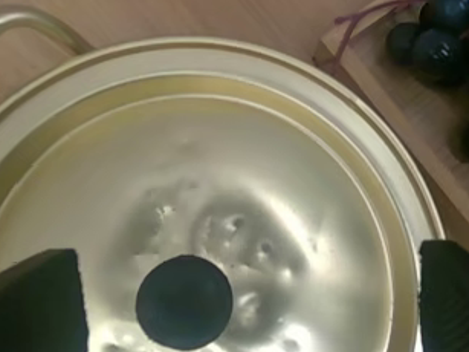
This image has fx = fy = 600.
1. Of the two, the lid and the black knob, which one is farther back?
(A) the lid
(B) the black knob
A
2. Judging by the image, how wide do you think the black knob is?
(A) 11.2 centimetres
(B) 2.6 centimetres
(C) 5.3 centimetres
B
